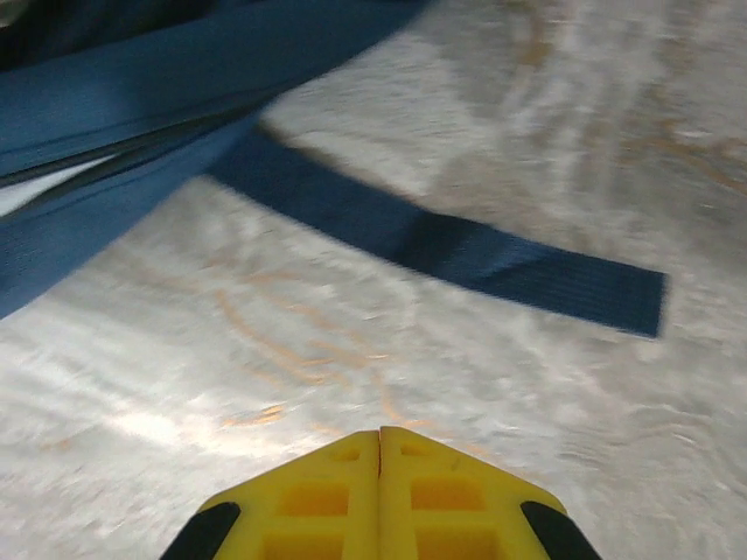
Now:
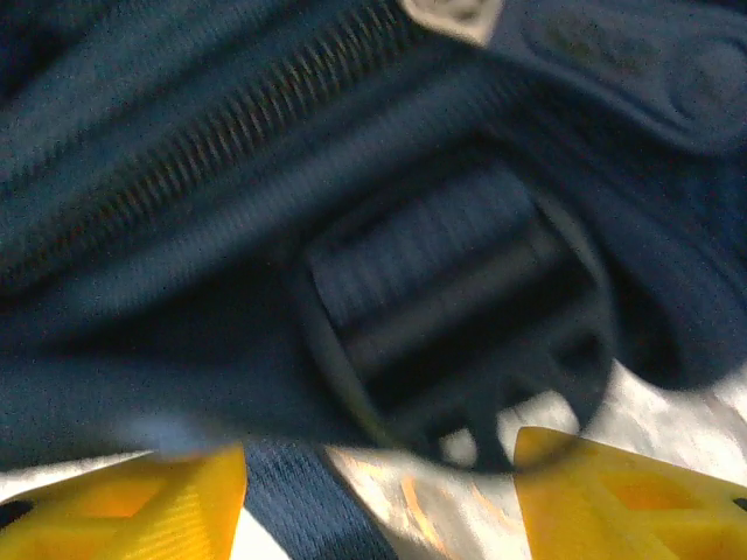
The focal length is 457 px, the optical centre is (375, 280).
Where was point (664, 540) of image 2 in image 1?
on the gripper
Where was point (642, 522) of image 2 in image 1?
on the gripper
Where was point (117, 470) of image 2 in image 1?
on the gripper
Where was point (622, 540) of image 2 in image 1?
on the gripper
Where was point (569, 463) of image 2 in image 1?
on the gripper
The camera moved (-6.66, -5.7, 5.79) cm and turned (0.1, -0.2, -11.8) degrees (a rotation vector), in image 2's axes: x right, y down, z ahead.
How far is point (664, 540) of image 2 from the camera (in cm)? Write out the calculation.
Match in image 1: it moves with the camera, so can't triangulate
Depth by eye: about 5.8 cm
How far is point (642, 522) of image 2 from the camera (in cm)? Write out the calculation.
Match in image 1: it moves with the camera, so can't triangulate
Depth by eye: about 5.8 cm
